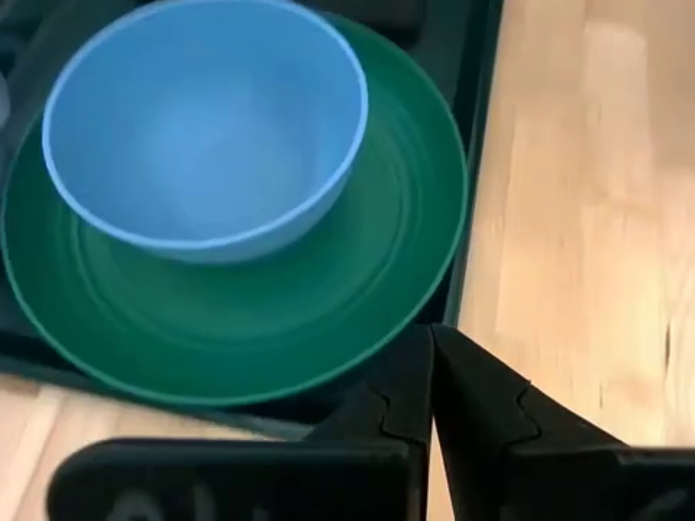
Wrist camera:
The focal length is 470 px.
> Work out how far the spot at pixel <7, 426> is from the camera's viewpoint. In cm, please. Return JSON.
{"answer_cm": 25.4}
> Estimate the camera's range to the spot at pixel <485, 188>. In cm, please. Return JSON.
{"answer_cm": 31.1}
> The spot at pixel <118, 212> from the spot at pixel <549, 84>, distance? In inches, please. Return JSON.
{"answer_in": 12.0}
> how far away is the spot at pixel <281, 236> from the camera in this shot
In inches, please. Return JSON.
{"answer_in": 9.1}
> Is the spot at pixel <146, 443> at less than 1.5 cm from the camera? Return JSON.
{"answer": false}
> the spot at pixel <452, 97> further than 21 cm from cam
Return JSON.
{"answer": true}
